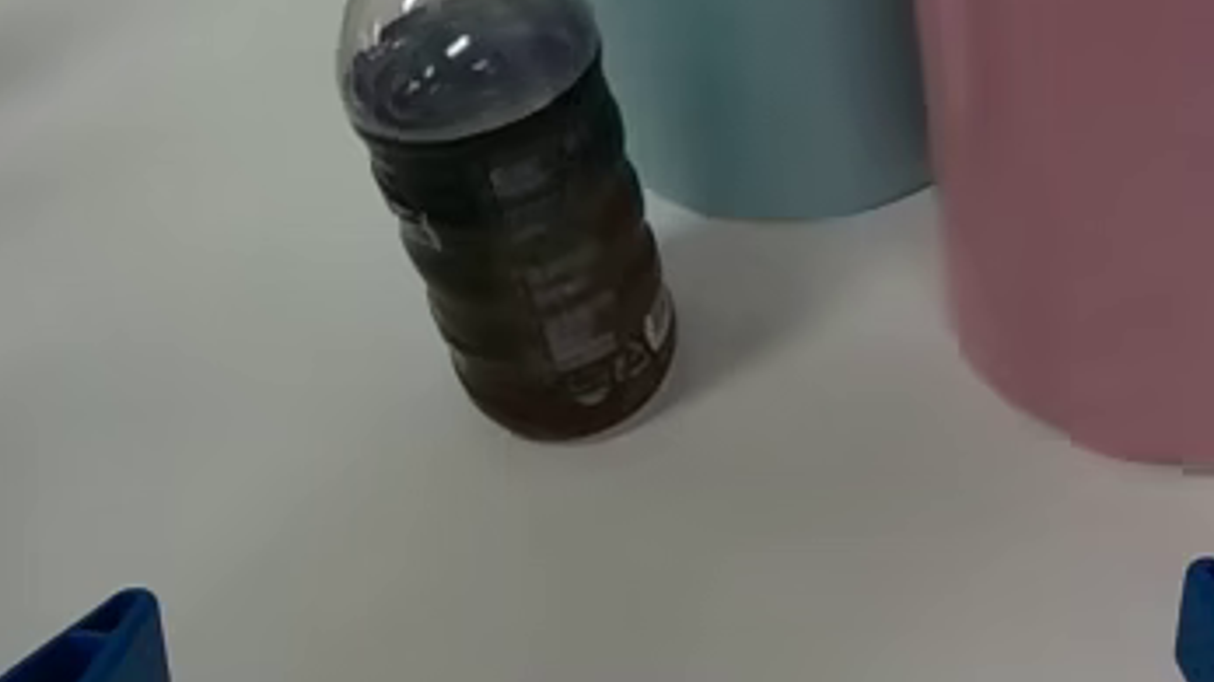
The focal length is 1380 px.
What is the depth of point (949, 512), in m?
0.371
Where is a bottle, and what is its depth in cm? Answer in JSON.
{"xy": [484, 96], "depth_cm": 33.3}
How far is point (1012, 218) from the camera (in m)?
0.346
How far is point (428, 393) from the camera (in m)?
0.441
